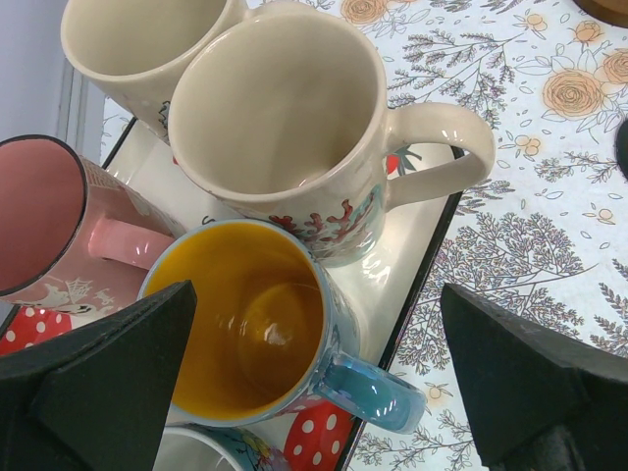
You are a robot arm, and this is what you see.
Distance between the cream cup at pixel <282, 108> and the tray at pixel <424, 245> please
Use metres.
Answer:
0.126
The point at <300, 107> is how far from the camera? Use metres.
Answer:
0.236
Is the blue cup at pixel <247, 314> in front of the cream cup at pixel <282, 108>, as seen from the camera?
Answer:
no
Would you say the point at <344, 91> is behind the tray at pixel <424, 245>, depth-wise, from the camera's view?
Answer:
no
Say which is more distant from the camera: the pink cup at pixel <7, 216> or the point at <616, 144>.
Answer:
point at <616, 144>
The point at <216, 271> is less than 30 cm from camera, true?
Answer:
yes
